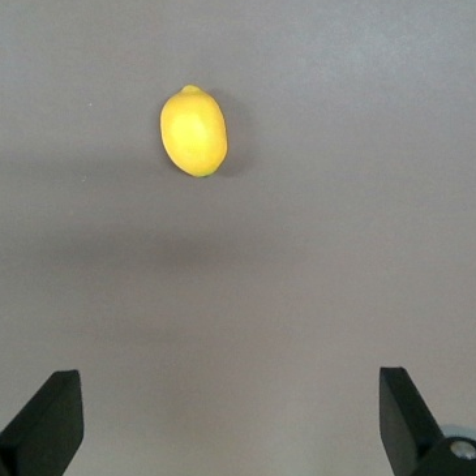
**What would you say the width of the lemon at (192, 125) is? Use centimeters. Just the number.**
6.4

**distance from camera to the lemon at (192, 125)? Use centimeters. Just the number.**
48.4

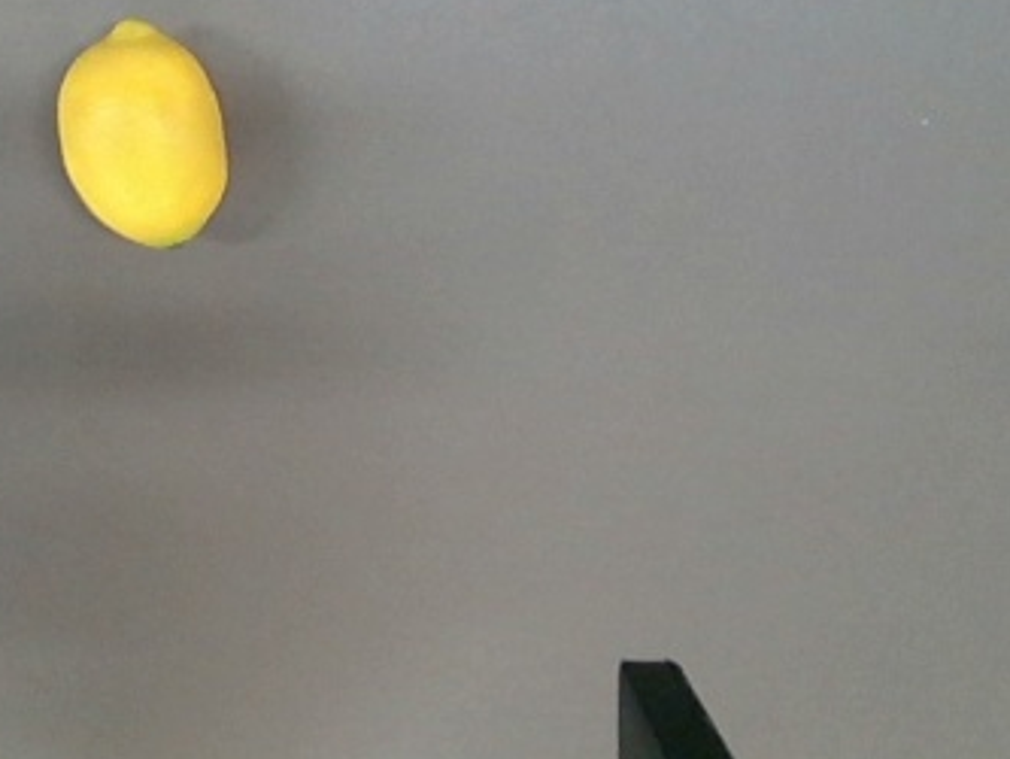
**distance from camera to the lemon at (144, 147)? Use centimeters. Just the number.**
45.0

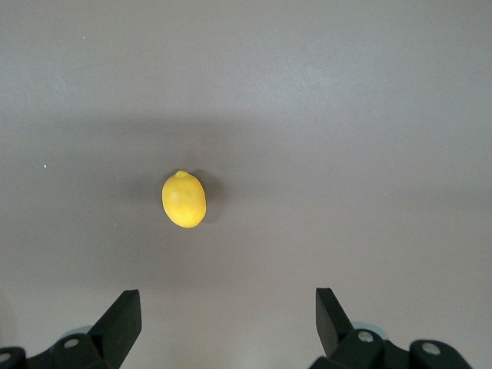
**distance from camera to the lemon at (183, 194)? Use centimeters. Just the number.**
44.0

